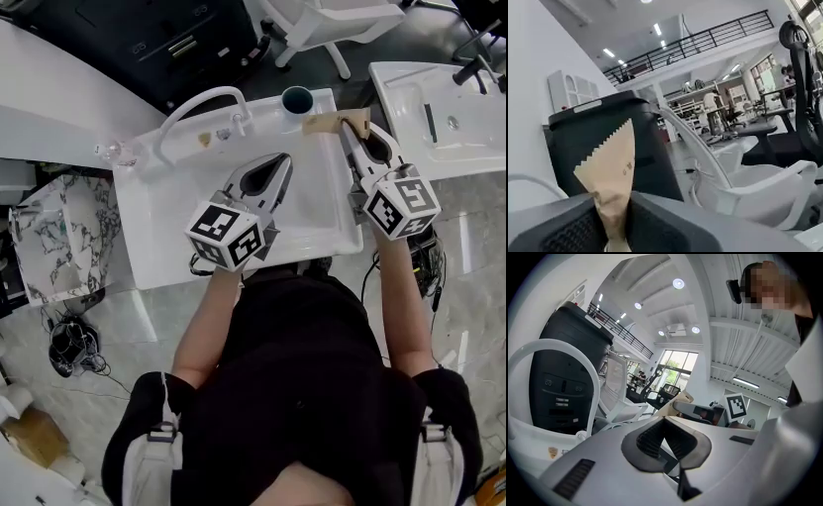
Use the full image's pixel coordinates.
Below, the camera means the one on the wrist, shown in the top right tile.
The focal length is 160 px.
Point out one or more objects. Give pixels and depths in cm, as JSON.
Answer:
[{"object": "packet", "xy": [611, 165], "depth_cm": 9.2}]

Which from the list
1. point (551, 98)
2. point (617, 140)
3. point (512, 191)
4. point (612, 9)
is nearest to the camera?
point (617, 140)

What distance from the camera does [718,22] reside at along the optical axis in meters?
4.849

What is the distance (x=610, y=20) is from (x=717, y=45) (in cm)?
357.3

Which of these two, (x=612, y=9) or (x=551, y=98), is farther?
(x=612, y=9)

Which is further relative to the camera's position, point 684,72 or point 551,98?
point 684,72

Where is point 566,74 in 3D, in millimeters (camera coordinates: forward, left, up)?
(1896, 1318, 696)

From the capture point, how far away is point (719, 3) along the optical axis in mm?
4746

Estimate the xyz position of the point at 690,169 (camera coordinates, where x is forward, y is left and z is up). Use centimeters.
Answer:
(244.7, -36.8, -62.6)

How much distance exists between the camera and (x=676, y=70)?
4.981 m

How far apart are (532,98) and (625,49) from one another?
571.9 centimetres

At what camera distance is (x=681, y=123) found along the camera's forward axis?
520mm

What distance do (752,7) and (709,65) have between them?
242.5 centimetres

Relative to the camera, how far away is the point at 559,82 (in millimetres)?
1762

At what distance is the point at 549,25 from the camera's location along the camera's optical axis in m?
2.028

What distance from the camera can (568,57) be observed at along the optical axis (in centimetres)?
236.0

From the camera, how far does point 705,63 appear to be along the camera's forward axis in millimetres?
4911

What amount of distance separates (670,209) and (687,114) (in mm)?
5294
